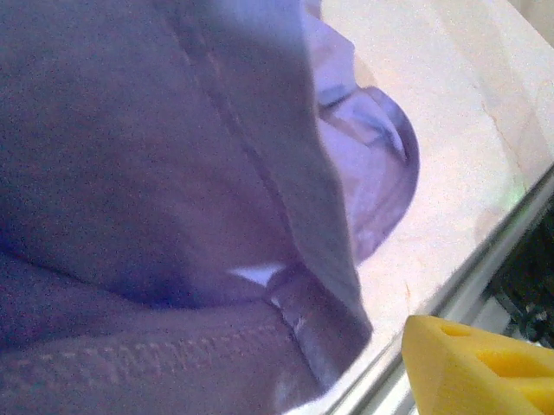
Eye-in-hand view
- Depth reading at the surface at (x=441, y=60)?
- 35.5cm
- Do you think the surface at (x=370, y=307) or the surface at (x=503, y=359) is closer to the camera?
- the surface at (x=503, y=359)
- Quick one: depth of the surface at (x=83, y=354)?
- 7.2cm
- distance from camera to the surface at (x=389, y=307)?
- 23.4cm
- Camera distance of the surface at (x=138, y=392)?
- 8.0cm
- how far away is the surface at (x=474, y=77) from the camera in this shot
- 36.1cm
